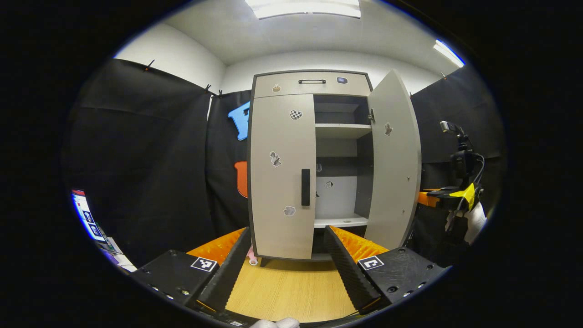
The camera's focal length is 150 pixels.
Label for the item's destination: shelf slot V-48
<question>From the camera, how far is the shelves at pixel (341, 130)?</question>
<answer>56.3 cm</answer>
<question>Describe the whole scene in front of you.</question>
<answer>A tall, light-coloured cabinet with a drawer at the top stands ahead, with its right door open to show shelves and its left door closed. Black curtains hang on both sides beneath pale walls, and a light is on in the ceiling. Two dark gripper jaws with orange parts reach in from the bottom over a wood-coloured surface.</answer>
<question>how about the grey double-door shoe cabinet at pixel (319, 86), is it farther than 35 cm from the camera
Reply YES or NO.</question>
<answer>YES</answer>
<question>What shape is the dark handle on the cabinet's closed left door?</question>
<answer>A long, narrow rectangle</answer>
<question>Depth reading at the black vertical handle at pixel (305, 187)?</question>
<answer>49.6 cm</answer>
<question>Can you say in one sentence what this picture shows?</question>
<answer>It shows a gripper facing a tall cabinet with one door open and one closed, in a room hung with black curtains.</answer>
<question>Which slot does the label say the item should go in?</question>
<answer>V-48</answer>
